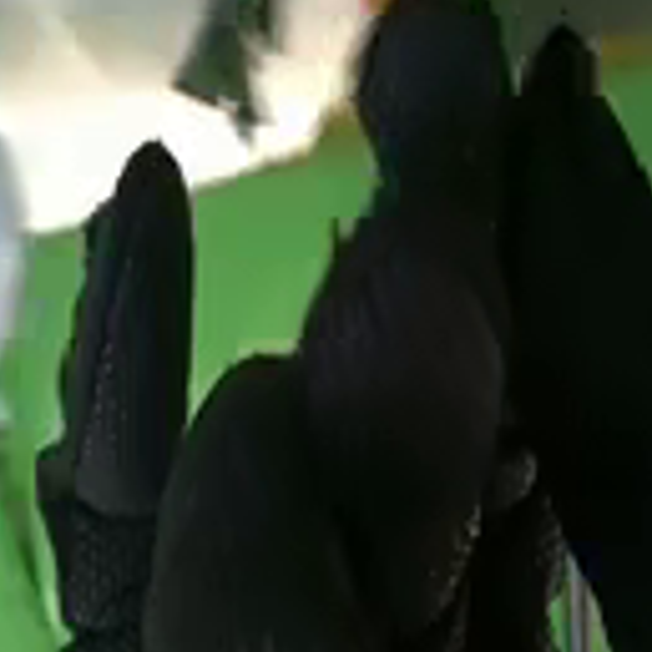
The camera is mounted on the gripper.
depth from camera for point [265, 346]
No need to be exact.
120 centimeters
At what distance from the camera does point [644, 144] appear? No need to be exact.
121 centimeters
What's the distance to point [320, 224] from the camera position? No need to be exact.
120 centimeters
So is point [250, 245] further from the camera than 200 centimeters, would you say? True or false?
False
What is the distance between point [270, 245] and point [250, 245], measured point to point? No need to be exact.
4 centimeters
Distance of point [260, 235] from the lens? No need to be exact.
119 centimeters
